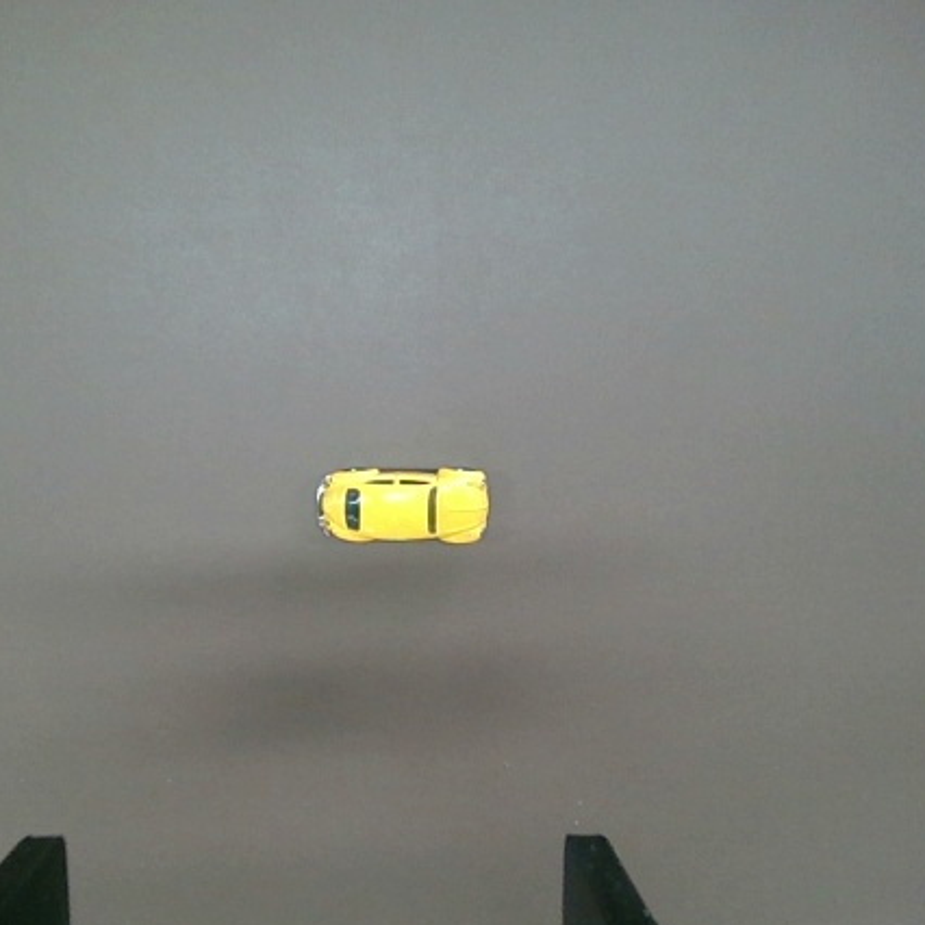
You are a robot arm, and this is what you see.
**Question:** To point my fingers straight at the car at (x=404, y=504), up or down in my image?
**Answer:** up

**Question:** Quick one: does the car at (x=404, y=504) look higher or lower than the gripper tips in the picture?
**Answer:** higher

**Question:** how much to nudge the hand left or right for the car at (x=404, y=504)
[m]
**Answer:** 0.030 m right

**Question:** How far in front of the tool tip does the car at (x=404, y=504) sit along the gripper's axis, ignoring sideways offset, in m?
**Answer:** 0.365 m

